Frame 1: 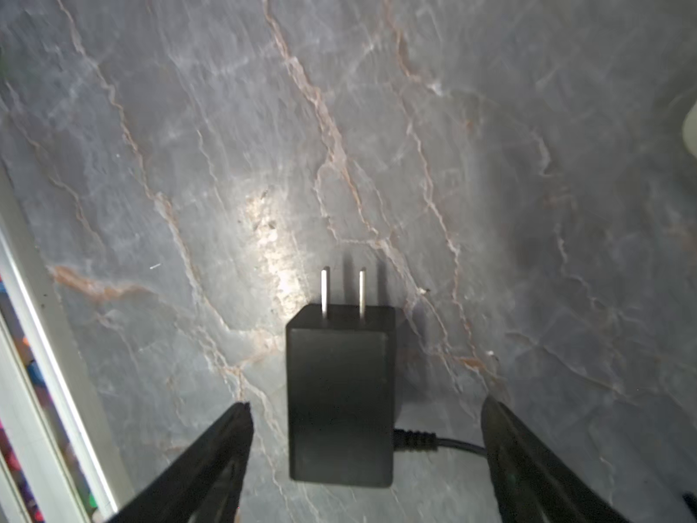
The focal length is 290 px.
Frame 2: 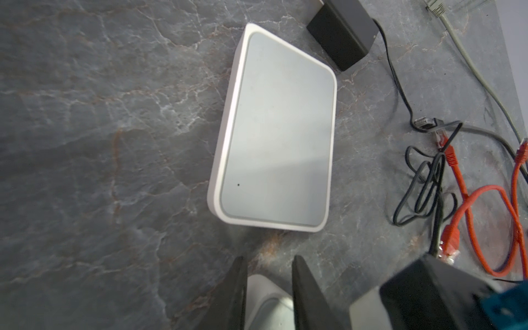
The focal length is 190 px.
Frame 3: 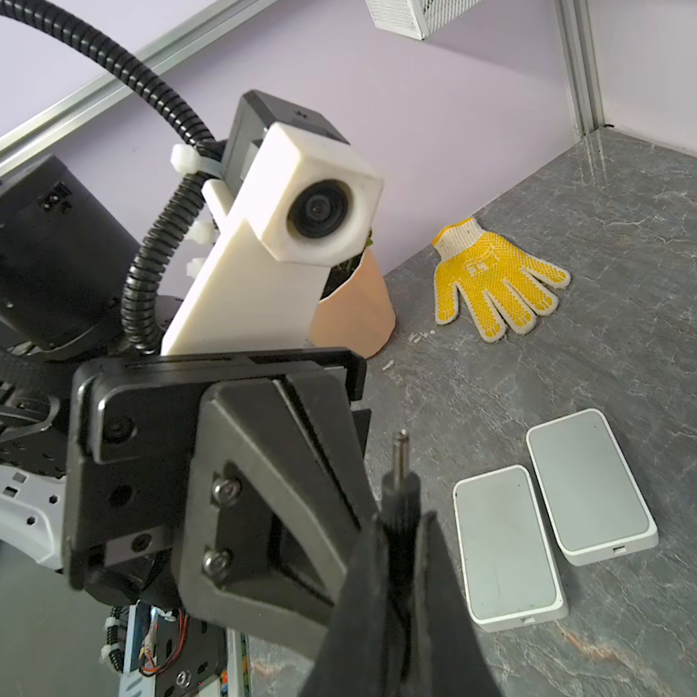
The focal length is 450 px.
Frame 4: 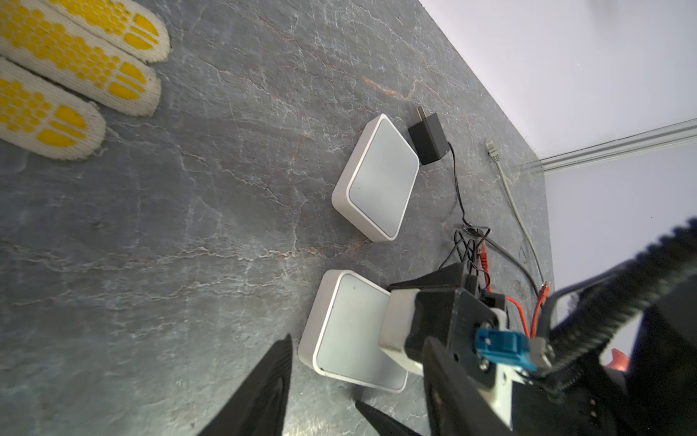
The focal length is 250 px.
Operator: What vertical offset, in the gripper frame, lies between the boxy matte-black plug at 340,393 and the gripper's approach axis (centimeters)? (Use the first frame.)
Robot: Up by 0.7 cm.
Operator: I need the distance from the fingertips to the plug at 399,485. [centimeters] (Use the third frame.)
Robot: About 1.5 cm.
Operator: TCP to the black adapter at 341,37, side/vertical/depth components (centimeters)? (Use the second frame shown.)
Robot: Right by 6.0 cm / up by 10.4 cm / forward by 10.8 cm.
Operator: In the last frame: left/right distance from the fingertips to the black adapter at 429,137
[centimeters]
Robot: Right by 9.6 cm.
